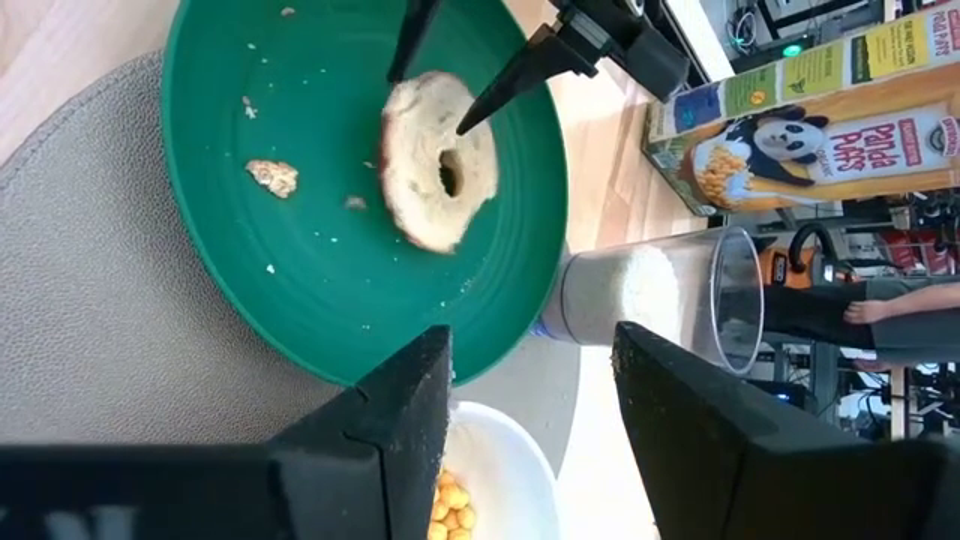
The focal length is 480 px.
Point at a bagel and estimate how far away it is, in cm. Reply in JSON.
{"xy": [438, 164], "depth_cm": 27.6}
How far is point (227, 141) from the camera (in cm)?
21.4
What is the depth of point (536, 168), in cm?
35.1
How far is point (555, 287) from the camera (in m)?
0.341
